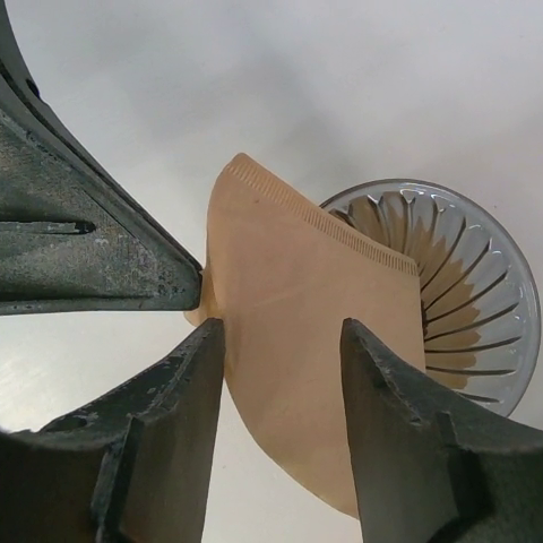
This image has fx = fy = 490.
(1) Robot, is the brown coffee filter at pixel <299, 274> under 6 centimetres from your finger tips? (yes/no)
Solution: yes
